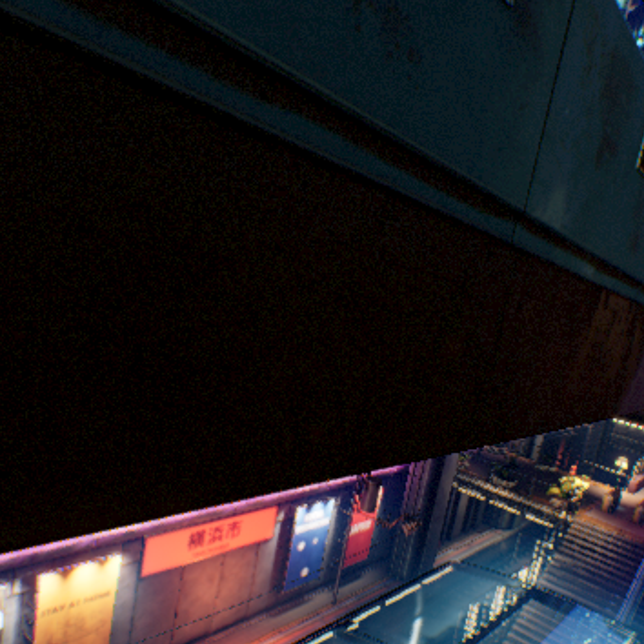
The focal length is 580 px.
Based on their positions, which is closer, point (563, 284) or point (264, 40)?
point (264, 40)

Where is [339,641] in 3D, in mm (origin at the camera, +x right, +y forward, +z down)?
(856, 26904, 15746)

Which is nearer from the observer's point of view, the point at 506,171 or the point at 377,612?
the point at 506,171

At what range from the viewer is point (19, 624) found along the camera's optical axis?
18309 mm

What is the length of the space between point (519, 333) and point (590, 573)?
2907cm

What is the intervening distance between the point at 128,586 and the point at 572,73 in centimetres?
2273

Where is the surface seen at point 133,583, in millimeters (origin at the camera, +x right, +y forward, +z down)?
(-6929, 21219, 9745)

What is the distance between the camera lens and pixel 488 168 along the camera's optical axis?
103 inches

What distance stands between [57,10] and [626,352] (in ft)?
17.6

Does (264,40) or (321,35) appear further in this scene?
(321,35)

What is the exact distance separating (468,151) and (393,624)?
3202cm

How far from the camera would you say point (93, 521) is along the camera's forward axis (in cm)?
153

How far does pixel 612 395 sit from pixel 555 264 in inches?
96.3

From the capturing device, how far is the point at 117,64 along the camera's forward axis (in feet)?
4.59

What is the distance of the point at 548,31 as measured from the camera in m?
2.78

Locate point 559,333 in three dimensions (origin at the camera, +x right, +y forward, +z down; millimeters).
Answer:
(1618, 3839, 90)

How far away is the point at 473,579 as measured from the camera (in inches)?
1400

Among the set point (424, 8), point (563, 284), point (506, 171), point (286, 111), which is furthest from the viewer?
point (563, 284)

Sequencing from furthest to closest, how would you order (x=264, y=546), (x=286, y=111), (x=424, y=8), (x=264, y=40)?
(x=264, y=546) > (x=424, y=8) > (x=286, y=111) > (x=264, y=40)

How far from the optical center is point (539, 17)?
8.84 feet

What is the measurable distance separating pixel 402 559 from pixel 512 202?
3279 centimetres

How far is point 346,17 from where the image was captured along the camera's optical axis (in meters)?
1.84

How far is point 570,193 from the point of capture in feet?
11.1
